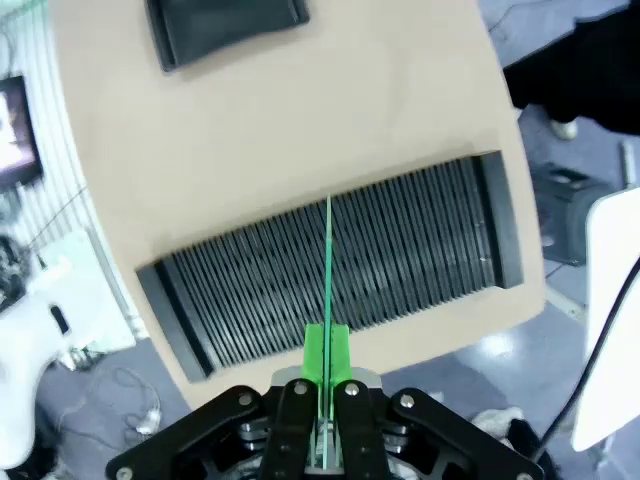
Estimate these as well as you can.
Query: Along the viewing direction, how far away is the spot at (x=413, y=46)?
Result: Somewhere near 0.392 m.
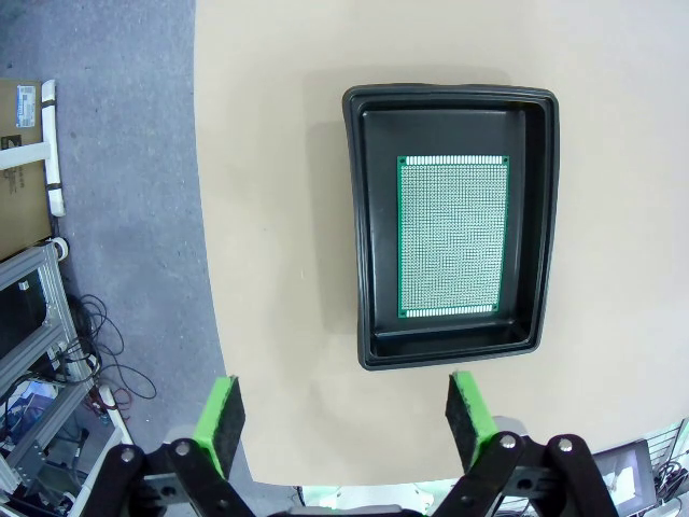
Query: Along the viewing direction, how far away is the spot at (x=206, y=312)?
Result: Somewhere near 1.293 m.
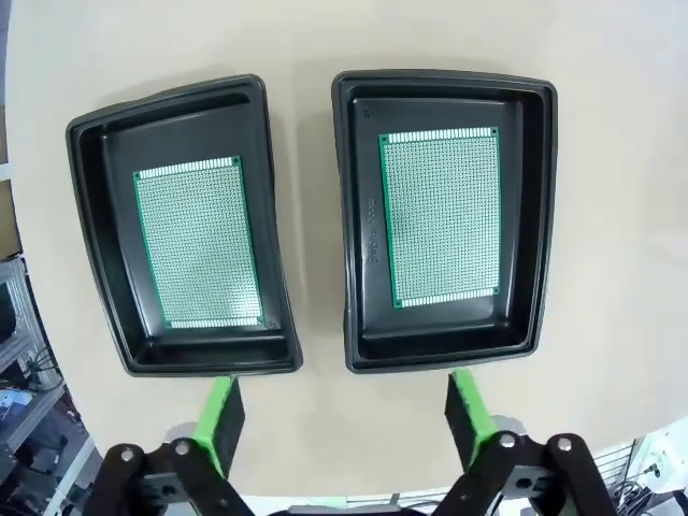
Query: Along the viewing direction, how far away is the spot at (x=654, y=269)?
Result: Somewhere near 0.270 m.
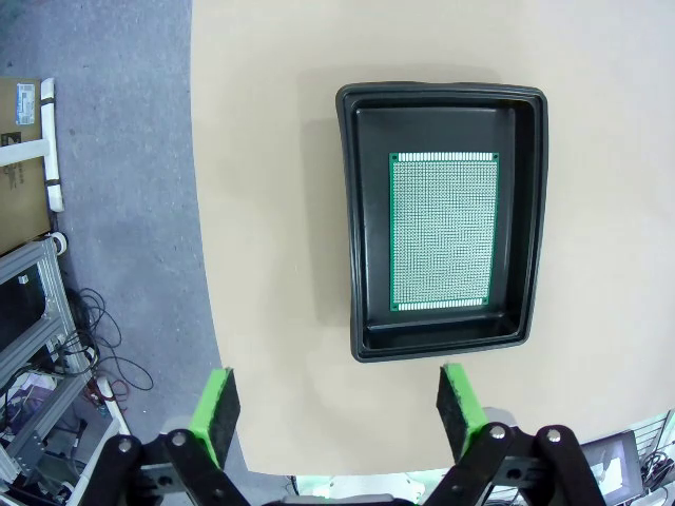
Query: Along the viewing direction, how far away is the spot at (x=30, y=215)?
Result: Somewhere near 1.015 m.
